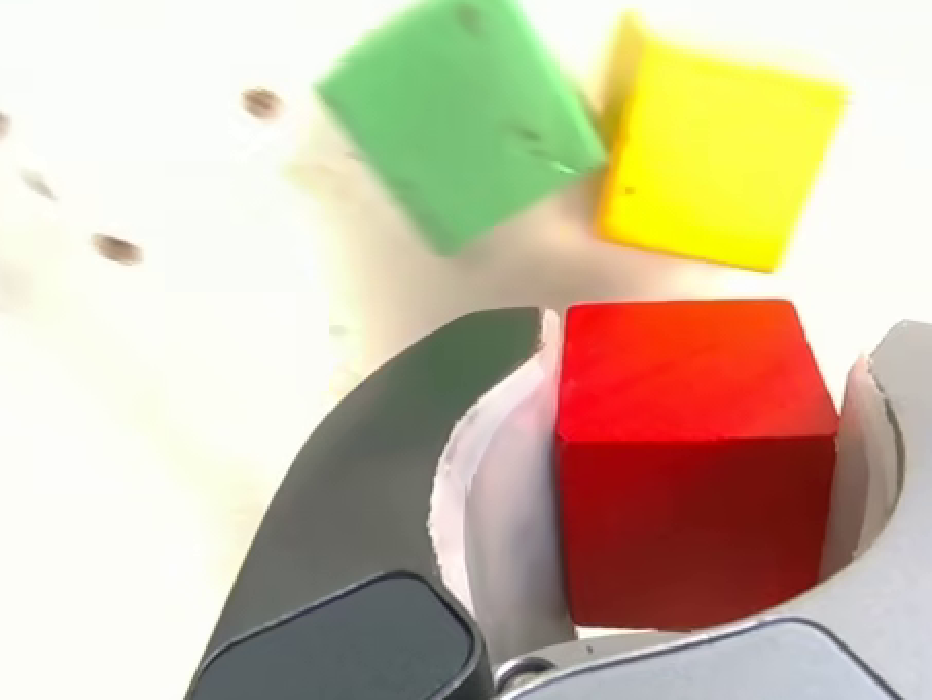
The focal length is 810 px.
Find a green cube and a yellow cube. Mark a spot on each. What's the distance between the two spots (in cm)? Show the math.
Green cube: at (451, 97), depth ≈ 14.8 cm
Yellow cube: at (721, 143), depth ≈ 15.5 cm
Offset in the image plane ≈ 5.1 cm
Depth offset = 15.5 - 14.8 = 0.7 cm
Distance = √(offset in the image plane² + depth offset²) = √(5.1² + 0.7²) = 5.1 cm
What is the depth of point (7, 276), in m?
0.20
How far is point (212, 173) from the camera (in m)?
0.19
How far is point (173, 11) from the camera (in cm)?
17.2
